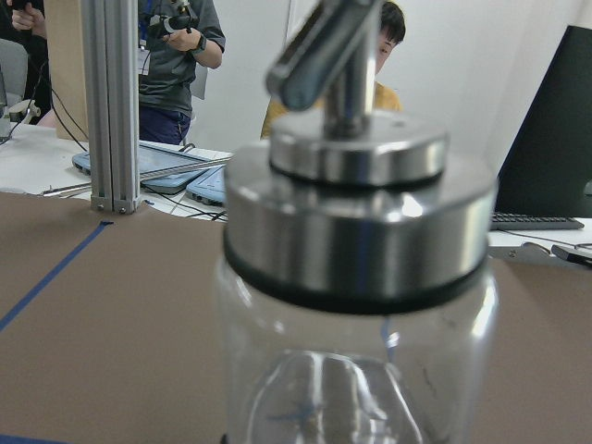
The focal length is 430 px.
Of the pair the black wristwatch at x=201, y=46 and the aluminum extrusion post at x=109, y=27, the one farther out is the black wristwatch.
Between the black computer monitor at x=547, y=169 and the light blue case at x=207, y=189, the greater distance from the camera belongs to the light blue case.
